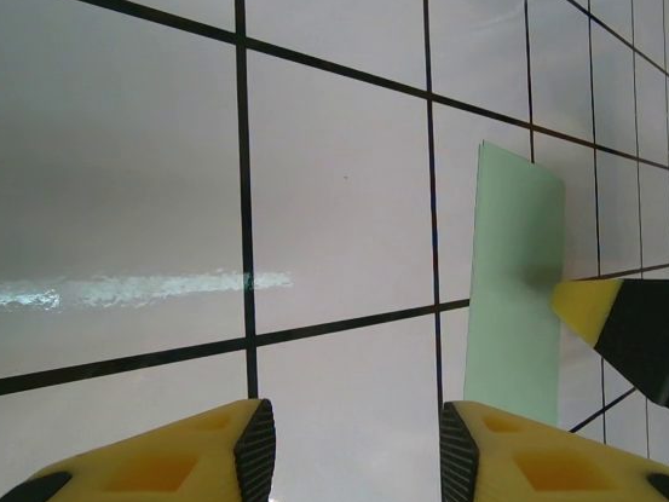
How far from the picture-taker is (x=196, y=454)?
0.231 feet

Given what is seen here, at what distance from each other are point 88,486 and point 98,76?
10.8 cm

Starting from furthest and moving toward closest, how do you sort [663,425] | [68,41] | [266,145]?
1. [663,425]
2. [266,145]
3. [68,41]

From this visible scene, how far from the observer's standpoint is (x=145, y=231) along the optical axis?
0.138 metres

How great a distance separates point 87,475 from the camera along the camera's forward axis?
0.065 metres

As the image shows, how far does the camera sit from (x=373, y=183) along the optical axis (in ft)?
0.649

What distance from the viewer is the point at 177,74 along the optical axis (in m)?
0.145

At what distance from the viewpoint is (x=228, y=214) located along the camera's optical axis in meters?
0.155

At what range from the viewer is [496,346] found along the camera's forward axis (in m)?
0.257

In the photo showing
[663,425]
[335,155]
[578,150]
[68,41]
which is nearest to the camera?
[68,41]

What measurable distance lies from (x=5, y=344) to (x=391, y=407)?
14.1 cm

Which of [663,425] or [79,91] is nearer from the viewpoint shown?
[79,91]

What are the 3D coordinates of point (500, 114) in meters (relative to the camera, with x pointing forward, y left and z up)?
(0.265, -0.093, 0.077)

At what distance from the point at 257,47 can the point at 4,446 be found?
0.136m

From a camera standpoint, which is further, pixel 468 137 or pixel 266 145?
pixel 468 137

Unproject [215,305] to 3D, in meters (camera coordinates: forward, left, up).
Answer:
(0.151, 0.037, -0.017)

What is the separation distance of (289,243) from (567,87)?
0.856ft

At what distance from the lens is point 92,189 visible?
12.9 centimetres

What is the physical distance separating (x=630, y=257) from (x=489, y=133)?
23.3 cm

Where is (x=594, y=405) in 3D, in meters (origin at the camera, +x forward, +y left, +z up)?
(0.342, -0.191, -0.113)

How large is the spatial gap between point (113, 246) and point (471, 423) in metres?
0.104

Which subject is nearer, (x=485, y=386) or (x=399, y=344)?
(x=399, y=344)

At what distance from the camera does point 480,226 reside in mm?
249
